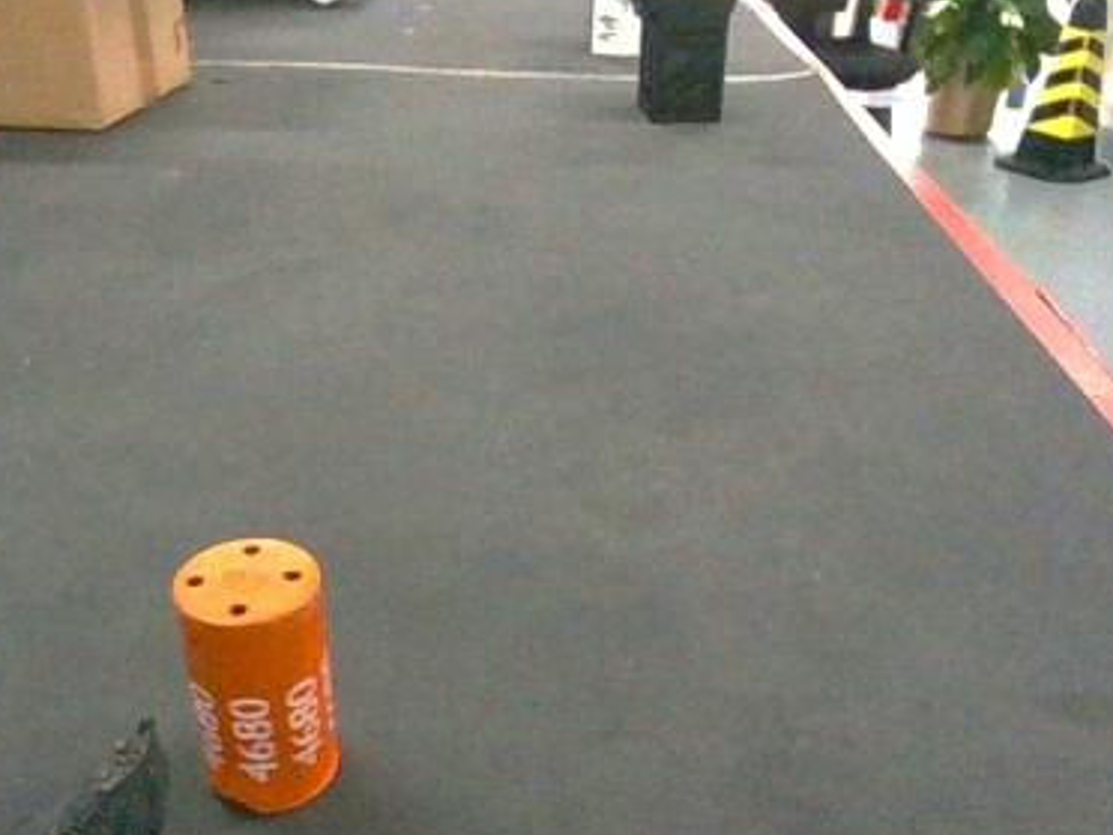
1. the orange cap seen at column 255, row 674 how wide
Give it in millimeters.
Around 43 millimeters, I'd say.
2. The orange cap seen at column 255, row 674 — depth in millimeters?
Around 360 millimeters.
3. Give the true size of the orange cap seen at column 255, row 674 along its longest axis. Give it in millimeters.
Around 90 millimeters long.
